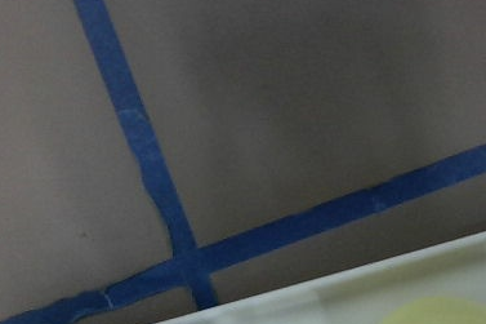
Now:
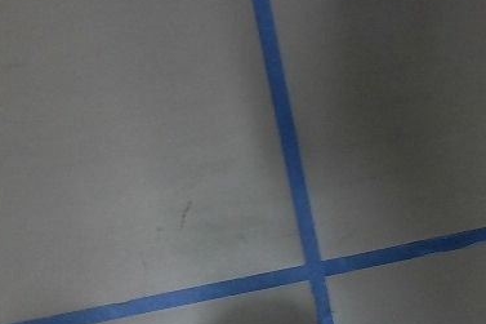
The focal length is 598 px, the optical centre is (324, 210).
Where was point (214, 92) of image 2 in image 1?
out of view
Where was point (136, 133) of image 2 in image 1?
out of view
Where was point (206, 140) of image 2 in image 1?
out of view
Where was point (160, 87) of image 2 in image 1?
out of view
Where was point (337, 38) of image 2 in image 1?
out of view
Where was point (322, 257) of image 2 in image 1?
out of view
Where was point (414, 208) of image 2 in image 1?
out of view
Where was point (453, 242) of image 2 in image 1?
out of view
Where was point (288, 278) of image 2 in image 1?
out of view
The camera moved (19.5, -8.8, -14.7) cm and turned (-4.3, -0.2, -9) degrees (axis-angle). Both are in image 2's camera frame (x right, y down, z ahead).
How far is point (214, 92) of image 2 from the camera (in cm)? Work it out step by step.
In image 1: out of view, so can't triangulate
Depth ≈ 34.8 cm
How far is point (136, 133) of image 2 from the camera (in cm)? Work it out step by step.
In image 1: out of view, so can't triangulate
Depth ≈ 34.9 cm
